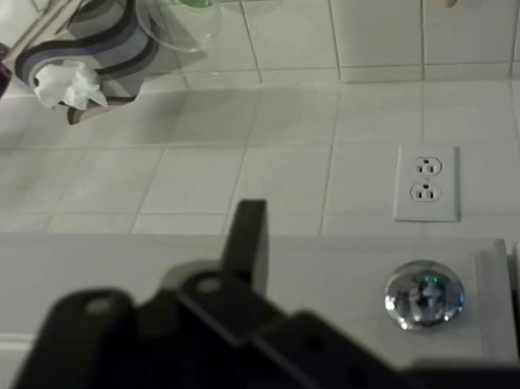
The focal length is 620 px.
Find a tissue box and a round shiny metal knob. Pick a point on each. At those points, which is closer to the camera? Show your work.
Tissue box: pixel (85, 30), depth ≈ 70.6 cm
Round shiny metal knob: pixel (424, 288), depth ≈ 24.8 cm
Comparison: 24.8 < 70.6
Closer: round shiny metal knob
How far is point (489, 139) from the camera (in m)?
0.751
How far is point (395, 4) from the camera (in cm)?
76.1
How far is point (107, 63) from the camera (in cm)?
72.3
